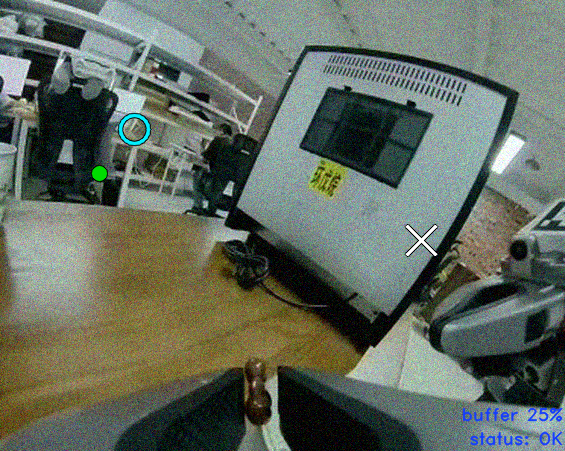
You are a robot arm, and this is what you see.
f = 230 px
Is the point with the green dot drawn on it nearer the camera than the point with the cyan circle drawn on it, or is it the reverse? the point with the green dot drawn on it
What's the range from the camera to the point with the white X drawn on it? 32 cm
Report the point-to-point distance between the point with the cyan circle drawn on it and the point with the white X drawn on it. 235 cm
